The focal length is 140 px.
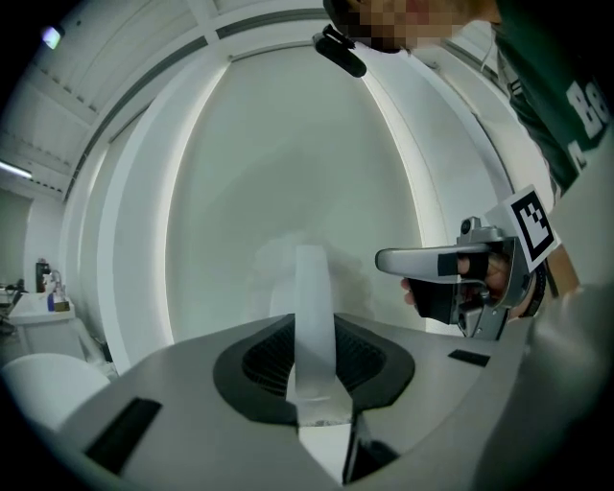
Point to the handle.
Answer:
[312,316]

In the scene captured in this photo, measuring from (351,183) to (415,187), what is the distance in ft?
0.584

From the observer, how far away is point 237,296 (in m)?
0.341

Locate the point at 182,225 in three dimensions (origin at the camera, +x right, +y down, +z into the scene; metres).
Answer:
(-0.394, -0.060, 0.369)

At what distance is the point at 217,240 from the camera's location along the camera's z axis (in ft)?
1.174

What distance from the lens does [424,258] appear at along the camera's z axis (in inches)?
3.85

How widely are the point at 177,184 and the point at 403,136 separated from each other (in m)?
0.747

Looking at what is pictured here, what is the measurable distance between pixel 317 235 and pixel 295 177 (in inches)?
6.49

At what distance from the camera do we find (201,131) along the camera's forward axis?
41.2 cm

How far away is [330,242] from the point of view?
334 millimetres

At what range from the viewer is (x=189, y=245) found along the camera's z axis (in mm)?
362

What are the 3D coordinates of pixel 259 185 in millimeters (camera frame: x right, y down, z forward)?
(-132, -161, 365)

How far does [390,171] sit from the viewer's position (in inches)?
13.36

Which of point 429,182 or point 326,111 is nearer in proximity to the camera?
point 429,182

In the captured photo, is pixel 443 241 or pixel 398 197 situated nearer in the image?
pixel 443 241

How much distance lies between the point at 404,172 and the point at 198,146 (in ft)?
2.315

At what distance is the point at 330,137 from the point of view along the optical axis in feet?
1.203
